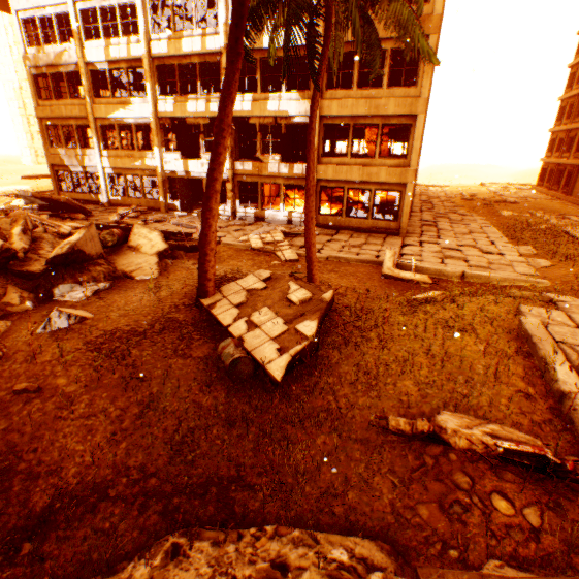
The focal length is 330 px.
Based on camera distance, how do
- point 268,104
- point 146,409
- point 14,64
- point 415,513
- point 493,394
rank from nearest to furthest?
point 415,513
point 493,394
point 146,409
point 268,104
point 14,64

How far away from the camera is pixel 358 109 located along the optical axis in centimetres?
1568

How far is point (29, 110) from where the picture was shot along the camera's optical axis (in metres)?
64.9

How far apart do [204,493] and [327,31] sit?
931cm

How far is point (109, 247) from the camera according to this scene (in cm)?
1119

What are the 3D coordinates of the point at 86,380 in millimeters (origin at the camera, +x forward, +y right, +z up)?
(5945, -3663, -1631)

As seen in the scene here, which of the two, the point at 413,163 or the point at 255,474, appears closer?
the point at 255,474

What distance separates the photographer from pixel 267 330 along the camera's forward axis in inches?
284

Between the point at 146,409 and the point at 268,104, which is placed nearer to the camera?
the point at 146,409

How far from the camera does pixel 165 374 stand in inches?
240

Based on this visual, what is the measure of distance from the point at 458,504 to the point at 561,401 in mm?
2664

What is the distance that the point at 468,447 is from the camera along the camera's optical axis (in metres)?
3.52

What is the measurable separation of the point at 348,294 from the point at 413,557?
22.3ft

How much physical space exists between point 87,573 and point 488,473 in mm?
4573

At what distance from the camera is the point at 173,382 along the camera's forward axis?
6166mm

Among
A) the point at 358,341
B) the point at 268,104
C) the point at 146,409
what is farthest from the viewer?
the point at 268,104

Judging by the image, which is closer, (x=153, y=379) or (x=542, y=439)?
(x=542, y=439)

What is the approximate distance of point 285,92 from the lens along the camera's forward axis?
16681mm

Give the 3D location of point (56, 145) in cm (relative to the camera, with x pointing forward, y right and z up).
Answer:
(3379, -2420, 1500)

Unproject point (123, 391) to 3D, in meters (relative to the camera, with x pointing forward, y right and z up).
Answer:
(5.84, -2.94, -1.80)

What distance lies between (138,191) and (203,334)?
2612cm

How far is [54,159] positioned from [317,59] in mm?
24252

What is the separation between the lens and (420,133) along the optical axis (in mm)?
15182
